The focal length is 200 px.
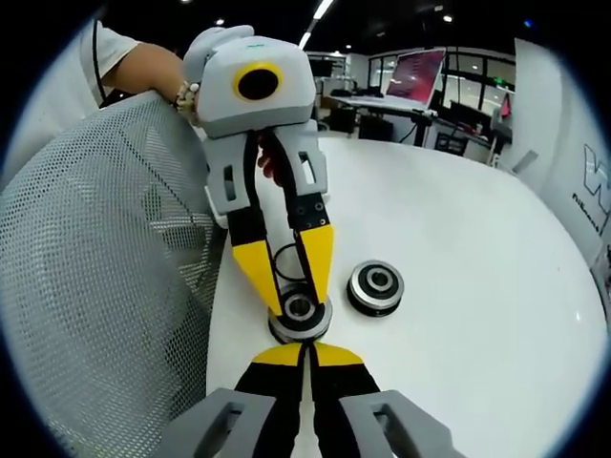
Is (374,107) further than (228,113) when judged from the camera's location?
Yes

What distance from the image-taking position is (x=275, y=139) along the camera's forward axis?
131 mm

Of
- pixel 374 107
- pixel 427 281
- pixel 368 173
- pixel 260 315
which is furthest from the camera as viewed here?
pixel 374 107

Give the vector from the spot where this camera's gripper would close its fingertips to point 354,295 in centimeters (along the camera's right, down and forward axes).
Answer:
(2.9, -2.5, 1.2)

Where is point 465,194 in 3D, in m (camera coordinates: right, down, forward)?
(0.304, -0.096, 0.295)

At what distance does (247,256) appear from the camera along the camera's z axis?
4.51 inches

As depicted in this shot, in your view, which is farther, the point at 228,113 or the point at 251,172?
the point at 251,172

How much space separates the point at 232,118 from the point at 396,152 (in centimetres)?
43.1

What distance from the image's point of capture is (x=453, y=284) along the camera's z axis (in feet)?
0.510

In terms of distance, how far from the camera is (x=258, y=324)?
13.4cm

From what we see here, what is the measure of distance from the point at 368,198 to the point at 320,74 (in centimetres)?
283.5

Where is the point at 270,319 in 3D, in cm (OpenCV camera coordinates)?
(-2.4, 4.8, 12.1)

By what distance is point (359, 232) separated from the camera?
205mm

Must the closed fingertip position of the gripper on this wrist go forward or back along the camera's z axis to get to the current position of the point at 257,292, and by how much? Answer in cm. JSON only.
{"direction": "forward", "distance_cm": 2.8}

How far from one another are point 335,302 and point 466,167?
1.937 ft

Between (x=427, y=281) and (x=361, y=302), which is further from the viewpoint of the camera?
(x=427, y=281)

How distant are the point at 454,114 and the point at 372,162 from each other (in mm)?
2329

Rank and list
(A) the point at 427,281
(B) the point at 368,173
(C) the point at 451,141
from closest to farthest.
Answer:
1. (A) the point at 427,281
2. (B) the point at 368,173
3. (C) the point at 451,141

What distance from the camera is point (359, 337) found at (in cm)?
12.8

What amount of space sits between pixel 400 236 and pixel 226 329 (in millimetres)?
189

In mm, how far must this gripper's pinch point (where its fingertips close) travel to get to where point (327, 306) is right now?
22

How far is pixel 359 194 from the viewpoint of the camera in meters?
0.261

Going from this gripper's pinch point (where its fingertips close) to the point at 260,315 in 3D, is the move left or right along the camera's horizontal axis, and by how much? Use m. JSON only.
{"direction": "left", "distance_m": 0.039}

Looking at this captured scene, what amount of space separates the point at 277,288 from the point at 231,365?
0.210 feet

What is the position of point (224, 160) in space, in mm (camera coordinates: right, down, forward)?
(-56, -56, 120)

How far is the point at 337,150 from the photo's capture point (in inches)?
15.26

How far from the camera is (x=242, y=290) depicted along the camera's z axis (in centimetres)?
15.4
